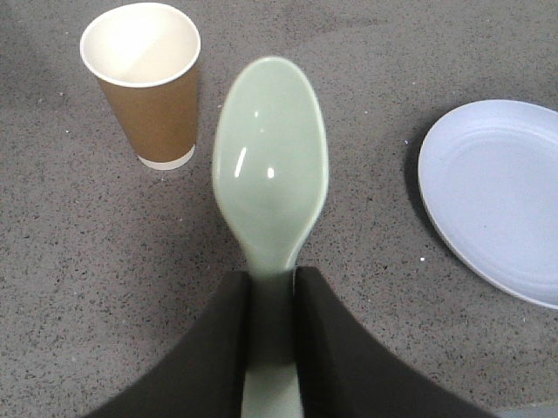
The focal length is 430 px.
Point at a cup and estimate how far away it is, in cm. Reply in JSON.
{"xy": [140, 47], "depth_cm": 36.3}
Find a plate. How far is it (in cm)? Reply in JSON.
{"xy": [489, 156], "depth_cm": 44.0}
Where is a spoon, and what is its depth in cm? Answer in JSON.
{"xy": [270, 151], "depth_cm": 12.5}
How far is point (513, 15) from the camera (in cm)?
57.5
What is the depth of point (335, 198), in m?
0.412
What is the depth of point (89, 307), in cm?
34.7
